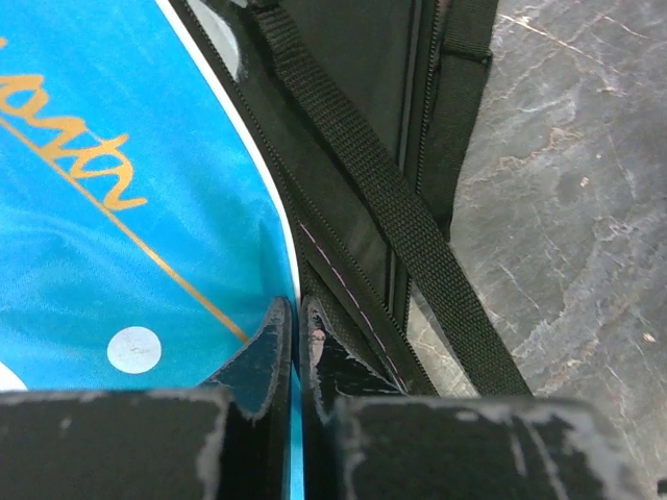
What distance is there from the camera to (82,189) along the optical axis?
137 millimetres

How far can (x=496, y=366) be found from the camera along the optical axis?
0.645 feet

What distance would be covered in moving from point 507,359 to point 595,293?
47mm

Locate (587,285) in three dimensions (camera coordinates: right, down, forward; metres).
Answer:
(0.107, 0.015, 0.197)

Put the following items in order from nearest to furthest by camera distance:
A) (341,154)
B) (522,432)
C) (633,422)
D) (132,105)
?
(522,432), (132,105), (341,154), (633,422)

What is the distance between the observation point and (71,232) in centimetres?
14.0

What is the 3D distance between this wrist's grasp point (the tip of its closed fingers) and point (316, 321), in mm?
33

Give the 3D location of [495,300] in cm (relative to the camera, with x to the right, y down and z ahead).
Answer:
(6.8, 2.1, 19.4)

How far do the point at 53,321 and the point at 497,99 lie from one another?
18.4cm

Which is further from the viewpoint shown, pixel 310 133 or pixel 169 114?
pixel 310 133

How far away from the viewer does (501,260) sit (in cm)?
19.2

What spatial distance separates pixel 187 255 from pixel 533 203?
0.456 ft

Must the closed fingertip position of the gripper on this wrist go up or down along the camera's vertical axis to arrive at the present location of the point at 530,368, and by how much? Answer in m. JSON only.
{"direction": "down", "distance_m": 0.032}

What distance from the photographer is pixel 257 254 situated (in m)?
0.147

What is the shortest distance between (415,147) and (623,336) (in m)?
0.124

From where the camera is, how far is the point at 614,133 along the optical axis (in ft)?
0.624

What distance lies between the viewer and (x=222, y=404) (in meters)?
0.033

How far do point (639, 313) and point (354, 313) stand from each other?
0.127 meters

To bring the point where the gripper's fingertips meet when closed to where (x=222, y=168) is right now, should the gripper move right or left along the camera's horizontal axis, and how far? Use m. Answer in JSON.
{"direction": "left", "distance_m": 0.023}

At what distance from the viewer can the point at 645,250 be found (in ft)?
0.649

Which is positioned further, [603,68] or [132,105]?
[603,68]

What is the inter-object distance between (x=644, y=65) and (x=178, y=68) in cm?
18.1

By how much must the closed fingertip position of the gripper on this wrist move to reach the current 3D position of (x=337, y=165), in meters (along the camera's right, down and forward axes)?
(0.013, -0.050, 0.015)

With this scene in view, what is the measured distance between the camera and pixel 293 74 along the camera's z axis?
15.5 centimetres

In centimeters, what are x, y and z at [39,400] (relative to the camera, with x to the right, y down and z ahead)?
(-2.2, 1.1, 3.2)

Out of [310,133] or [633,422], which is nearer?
[310,133]

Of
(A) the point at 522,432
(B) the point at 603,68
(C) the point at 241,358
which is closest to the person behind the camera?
(A) the point at 522,432
